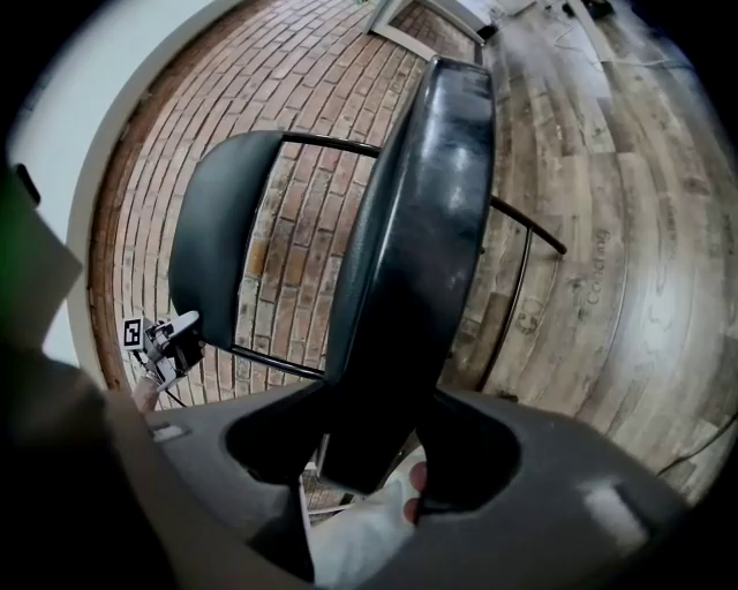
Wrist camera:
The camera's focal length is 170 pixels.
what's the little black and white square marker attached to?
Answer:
it's on the handheld device next to the chair's backrest.
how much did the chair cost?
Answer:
there's no way to tell its price from the photo.
Compute the depth of the seat near (421, 232) in camera coordinates. A rough figure will do.
Answer:
7 cm
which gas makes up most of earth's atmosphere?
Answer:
nitrogen
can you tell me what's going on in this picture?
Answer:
it's a sideways fisheye view of a gripper at the edge of a black padded chair, with a brick wall and a wood-look floor around it.
From the viewpoint of this shot, is the spot at pixel (309, 311) under 90 cm away? True or false?
Answer:
True
